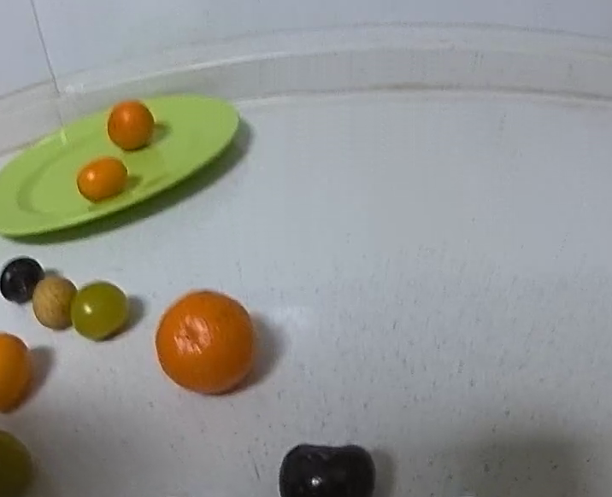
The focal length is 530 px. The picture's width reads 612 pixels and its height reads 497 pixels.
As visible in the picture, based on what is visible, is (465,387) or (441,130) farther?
(441,130)

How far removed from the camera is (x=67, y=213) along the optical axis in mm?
340

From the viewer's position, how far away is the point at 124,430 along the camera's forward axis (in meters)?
0.20

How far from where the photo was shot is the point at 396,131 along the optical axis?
398 mm

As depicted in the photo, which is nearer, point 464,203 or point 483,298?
point 483,298

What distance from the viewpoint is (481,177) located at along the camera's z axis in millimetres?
331

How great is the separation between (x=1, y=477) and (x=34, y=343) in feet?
0.31

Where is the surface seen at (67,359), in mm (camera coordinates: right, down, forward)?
(-116, 49, 232)

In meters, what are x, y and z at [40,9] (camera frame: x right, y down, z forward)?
(-0.256, -0.251, 0.438)

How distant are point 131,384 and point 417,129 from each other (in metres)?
0.29

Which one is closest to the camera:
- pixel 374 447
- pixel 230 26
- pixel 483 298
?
pixel 374 447

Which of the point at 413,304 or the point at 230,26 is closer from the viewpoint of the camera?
the point at 413,304

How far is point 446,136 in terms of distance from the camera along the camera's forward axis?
0.39 m

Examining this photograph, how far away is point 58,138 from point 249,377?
35.3 cm

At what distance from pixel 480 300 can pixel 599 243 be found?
0.307 ft

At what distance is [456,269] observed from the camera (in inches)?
10.05

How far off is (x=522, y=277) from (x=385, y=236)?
77 millimetres

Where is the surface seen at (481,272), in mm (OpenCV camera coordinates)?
(87, 10, 252)

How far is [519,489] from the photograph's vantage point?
0.511 feet

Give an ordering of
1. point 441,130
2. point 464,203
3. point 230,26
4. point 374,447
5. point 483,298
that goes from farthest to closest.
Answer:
point 230,26
point 441,130
point 464,203
point 483,298
point 374,447

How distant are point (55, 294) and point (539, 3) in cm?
46.6

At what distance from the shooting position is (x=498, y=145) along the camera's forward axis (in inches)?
14.54

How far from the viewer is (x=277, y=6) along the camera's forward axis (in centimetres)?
44.9
